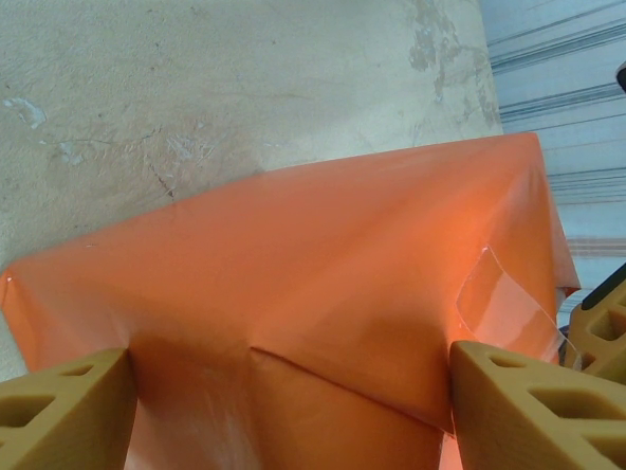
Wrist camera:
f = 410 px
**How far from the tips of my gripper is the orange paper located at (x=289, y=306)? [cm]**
3.1

